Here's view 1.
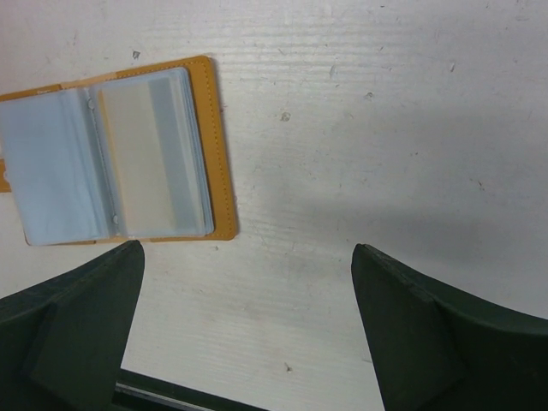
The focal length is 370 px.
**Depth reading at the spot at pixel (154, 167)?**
21.4 centimetres from the camera.

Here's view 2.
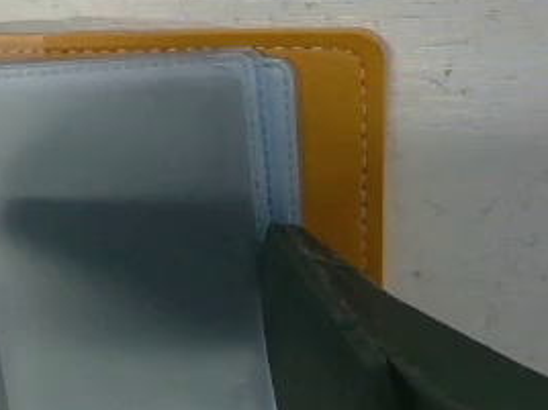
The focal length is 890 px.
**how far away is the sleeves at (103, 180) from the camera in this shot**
15.7 centimetres.

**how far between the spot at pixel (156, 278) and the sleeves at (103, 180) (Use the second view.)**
Roughly 2.0 centimetres in a straight line.

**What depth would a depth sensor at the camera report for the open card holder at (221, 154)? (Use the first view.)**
That's 20.9 centimetres.

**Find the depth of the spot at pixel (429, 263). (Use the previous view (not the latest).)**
It's roughly 20.1 centimetres from the lens.

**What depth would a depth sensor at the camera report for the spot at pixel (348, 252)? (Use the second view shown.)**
Roughly 15.6 centimetres.

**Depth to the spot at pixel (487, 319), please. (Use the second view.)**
15.4 centimetres from the camera.

